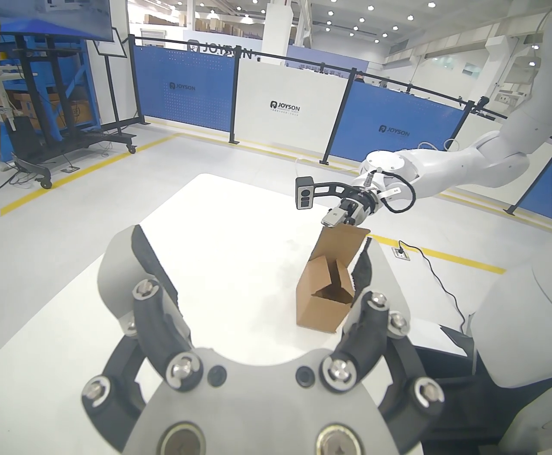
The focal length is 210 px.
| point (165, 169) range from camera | 2.09 m |
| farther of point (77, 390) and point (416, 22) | Point (416, 22) |
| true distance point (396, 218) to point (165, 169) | 2.43 m |
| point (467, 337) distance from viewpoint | 0.70 m |
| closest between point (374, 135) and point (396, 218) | Point (396, 218) |
